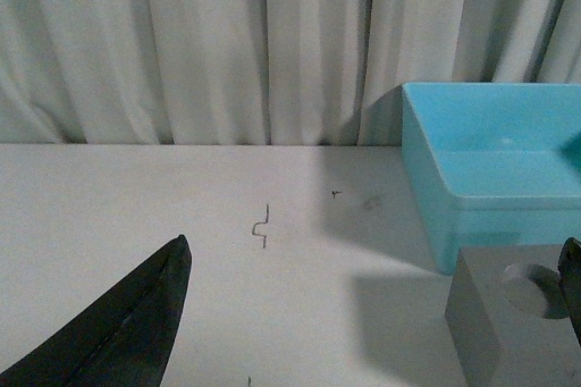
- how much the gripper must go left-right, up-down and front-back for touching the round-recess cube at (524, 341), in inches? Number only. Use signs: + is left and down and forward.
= [-4.6, 7.0, 4.2]
